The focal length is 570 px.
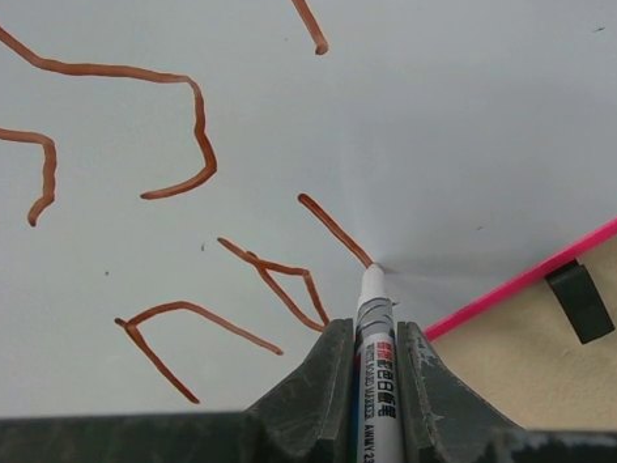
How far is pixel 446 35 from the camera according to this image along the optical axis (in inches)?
6.38

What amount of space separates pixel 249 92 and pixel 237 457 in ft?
0.490

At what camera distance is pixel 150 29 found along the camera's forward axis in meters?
0.168

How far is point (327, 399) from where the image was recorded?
0.294ft

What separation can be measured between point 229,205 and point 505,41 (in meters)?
0.099

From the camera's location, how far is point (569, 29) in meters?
0.160

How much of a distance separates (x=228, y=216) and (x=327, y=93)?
51 millimetres

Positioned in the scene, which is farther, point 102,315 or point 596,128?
point 102,315

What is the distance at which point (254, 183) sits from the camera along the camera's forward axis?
0.604 feet

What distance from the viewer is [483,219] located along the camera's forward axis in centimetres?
18.4

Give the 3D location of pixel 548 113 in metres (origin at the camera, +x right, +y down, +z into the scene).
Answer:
(0.075, -0.037, 0.169)

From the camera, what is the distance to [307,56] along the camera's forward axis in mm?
169

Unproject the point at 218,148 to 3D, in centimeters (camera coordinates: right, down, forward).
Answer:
(-2.7, -2.6, 18.1)

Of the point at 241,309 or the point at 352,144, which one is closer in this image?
the point at 352,144

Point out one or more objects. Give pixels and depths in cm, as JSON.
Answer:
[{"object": "white marker", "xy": [381, 402], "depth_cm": 10.1}, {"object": "board", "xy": [553, 62], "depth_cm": 16.3}]

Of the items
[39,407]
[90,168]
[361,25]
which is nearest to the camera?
[361,25]

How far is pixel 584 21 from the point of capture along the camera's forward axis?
0.159 meters

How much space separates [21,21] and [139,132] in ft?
0.136
